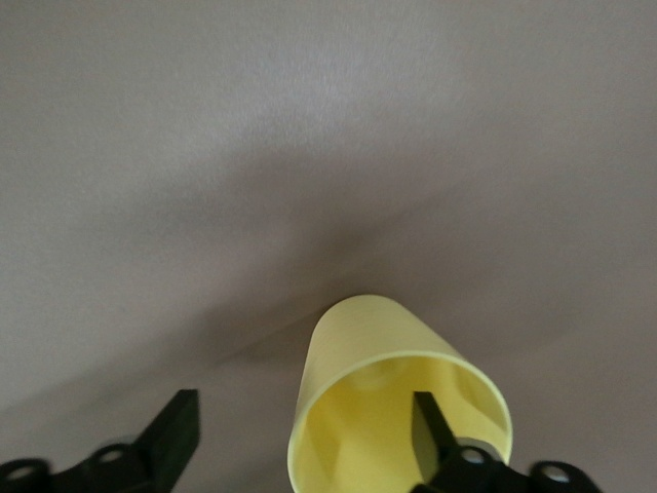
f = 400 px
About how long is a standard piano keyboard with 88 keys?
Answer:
A standard 88-key piano keyboard is roughly 1.2 metres, or about 4 feet, long.
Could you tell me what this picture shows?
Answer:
A robot gripper's two black fingers are at a yellow cup, with one finger reaching into its open end, against a plain greyish surface with soft shadows.
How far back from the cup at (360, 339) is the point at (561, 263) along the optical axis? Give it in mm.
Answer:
68
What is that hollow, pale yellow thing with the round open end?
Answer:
It looks like a plain yellow cup.
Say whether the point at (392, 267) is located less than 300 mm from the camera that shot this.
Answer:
Yes
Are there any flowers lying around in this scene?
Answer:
No, there aren't any.
